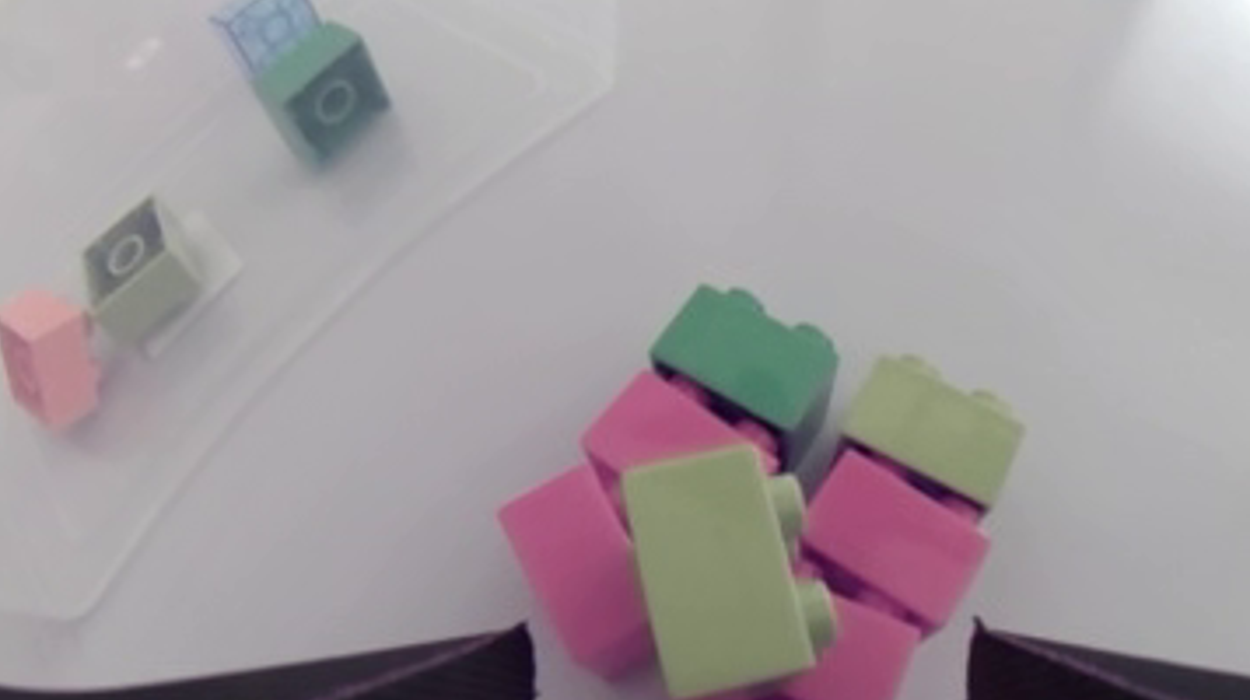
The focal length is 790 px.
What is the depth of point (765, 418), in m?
0.145
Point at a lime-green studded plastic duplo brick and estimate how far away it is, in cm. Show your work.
Pixel: (716, 516)
Endpoints: (703, 455), (758, 683)
Span in pixels = sqrt((758 - 703)**2 + (683 - 455)**2) = 235 px
Real span ~ 3.1 cm
Depth = focal length * real span / span in pixels = 790 * 3.1 / 235 = 10.4 cm
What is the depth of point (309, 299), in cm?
19.1
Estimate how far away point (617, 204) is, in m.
0.201
